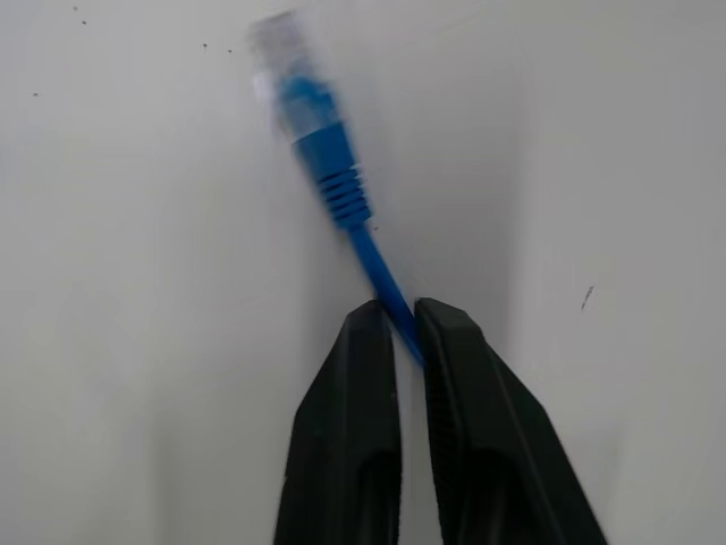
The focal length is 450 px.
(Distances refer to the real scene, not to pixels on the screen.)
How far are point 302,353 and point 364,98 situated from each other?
57mm

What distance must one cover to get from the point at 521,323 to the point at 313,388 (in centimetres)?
6.2

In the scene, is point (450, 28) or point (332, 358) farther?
point (450, 28)

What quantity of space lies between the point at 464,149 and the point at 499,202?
0.049ft

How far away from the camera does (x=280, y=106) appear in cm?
9.5

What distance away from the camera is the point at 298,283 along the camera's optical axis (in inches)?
3.91

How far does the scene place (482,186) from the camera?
0.103 metres

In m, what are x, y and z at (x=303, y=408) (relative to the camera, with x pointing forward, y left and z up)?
(0.068, 0.008, -0.021)

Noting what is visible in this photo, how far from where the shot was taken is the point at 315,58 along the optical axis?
3.72 inches

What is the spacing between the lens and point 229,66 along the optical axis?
0.093 metres

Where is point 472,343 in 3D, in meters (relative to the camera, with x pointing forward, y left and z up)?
(0.074, -0.019, -0.012)

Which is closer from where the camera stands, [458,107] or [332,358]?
[332,358]

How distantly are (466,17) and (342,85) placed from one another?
3.2 cm

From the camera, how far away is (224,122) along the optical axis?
0.306 feet

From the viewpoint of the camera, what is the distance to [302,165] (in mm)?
98

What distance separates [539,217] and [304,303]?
0.195 ft

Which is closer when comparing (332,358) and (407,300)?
(332,358)

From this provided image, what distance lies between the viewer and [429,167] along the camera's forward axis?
100mm

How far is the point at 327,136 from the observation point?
0.093m

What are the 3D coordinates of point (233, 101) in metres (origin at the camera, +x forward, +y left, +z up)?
(0.093, 0.026, 0.036)

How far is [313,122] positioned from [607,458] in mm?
113
